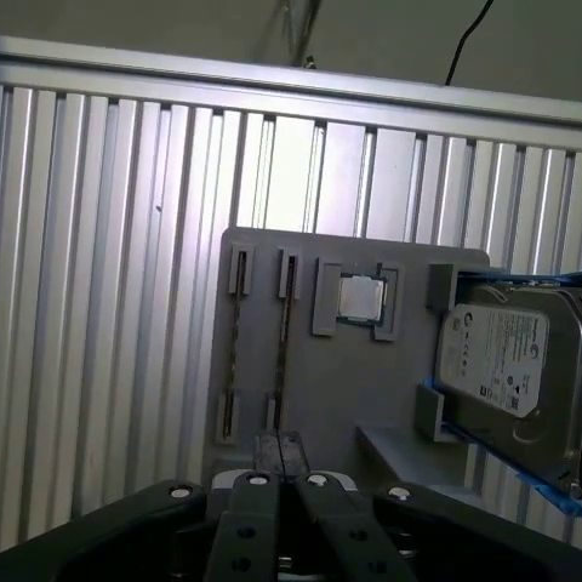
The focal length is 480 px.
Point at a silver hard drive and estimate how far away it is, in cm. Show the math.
Pixel: (514, 363)
Edges: (517, 466), (538, 284)
Apparent size = √((538 - 517)² + (466 - 284)²) = 183 px
Actual size ≈ 10.0 cm
Distance = focal length × actual size / apparent size = 480 × 10.0 / 183 = 26.2 cm
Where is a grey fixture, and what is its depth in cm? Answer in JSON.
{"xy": [351, 388], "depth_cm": 36.8}
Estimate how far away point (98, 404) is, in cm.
36.9
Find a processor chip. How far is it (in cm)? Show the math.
Pixel: (360, 296)
Edges: (358, 323), (363, 275)
Apparent size = √((363 - 358)² + (323 - 275)²) = 48 px
Actual size ≈ 3.5 cm
Distance = focal length × actual size / apparent size = 480 × 3.5 / 48 = 35.0 cm
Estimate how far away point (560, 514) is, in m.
0.38
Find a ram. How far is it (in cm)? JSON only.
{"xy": [281, 349], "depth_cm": 36.1}
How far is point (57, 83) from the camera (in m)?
0.36
